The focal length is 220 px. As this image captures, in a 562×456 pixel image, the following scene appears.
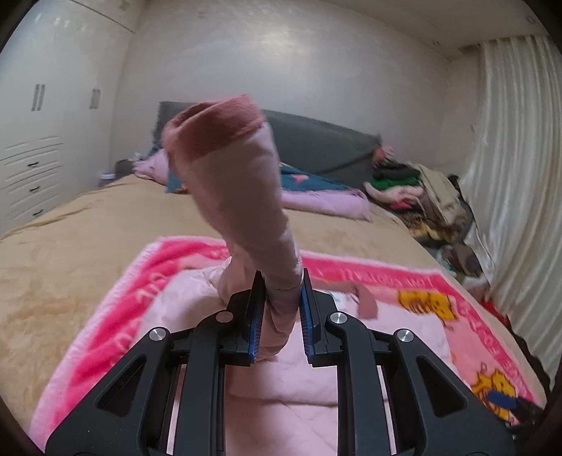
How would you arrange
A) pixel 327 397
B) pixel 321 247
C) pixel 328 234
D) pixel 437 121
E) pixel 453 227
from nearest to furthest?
pixel 327 397 → pixel 321 247 → pixel 328 234 → pixel 453 227 → pixel 437 121

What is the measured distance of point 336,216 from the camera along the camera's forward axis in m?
1.24

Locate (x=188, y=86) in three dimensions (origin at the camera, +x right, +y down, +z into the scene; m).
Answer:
(-0.956, -1.455, 1.762)

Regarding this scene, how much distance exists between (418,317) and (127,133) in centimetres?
286.3

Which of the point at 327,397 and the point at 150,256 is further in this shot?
the point at 150,256

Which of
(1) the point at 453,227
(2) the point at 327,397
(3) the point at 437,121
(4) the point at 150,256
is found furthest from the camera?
(3) the point at 437,121

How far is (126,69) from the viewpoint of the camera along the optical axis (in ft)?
5.10

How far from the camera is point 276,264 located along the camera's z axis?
0.08m

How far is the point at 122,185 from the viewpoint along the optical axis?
107.0 cm

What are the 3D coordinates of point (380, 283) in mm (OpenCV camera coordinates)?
(310, 175, 619)

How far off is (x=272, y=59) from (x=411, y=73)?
5.337 feet

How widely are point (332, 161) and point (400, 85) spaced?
133.3 centimetres

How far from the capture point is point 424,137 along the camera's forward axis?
2026 millimetres

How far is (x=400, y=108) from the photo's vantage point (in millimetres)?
1907

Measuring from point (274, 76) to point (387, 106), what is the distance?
4.101 ft

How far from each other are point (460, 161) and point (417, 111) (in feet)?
2.58

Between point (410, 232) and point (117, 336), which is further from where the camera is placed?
point (410, 232)

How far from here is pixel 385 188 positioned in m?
1.66

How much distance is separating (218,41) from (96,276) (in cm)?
239.4

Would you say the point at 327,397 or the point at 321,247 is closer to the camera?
the point at 327,397

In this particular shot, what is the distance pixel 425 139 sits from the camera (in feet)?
6.66

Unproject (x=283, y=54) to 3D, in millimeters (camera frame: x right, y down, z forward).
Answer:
(26, -1755, 1696)

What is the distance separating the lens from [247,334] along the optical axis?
2.75 inches
